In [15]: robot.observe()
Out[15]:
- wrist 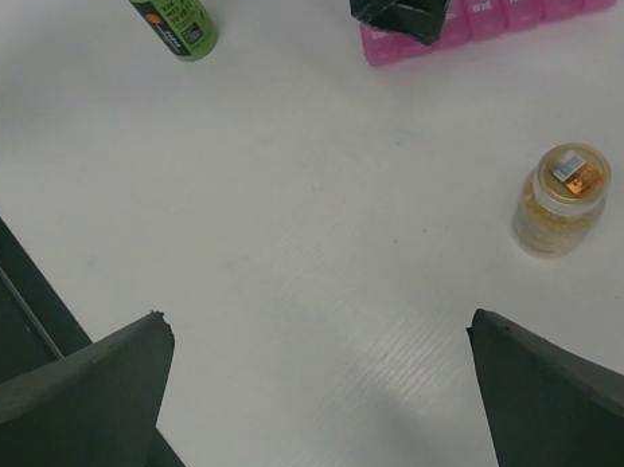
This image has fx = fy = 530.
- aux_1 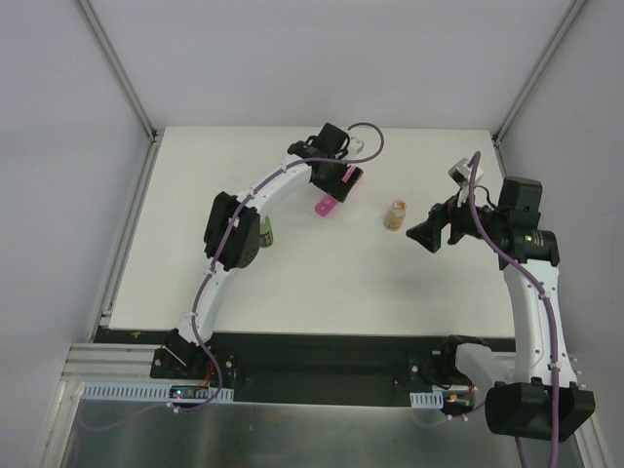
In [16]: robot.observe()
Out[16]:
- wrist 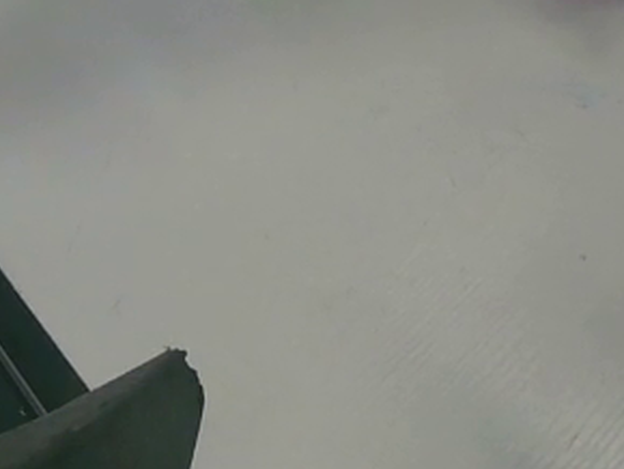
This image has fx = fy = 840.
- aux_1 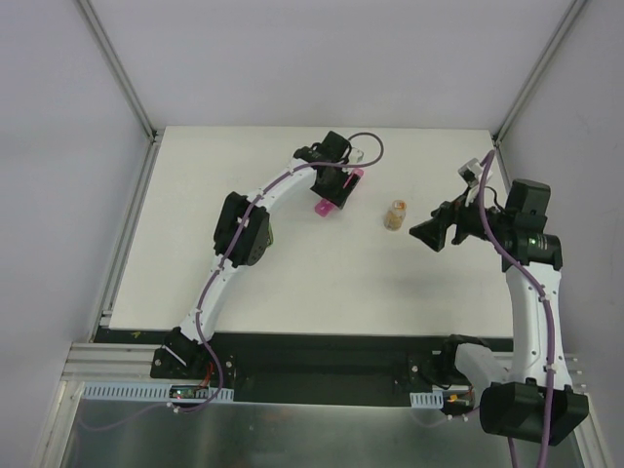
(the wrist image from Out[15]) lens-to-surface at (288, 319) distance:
40.8 cm.
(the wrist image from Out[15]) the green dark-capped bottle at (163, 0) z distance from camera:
44.3 cm.
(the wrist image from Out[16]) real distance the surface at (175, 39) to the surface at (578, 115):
27.2 cm.
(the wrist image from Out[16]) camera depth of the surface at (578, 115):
42.2 cm.
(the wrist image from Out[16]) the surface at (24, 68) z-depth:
62.0 cm.
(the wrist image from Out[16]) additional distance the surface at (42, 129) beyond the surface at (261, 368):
13.6 cm.
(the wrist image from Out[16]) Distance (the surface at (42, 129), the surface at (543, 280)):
35.7 cm.
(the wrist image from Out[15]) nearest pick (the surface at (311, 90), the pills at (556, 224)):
The pills at (556, 224).
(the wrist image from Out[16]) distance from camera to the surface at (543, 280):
40.1 cm.
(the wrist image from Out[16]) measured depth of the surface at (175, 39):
56.6 cm.
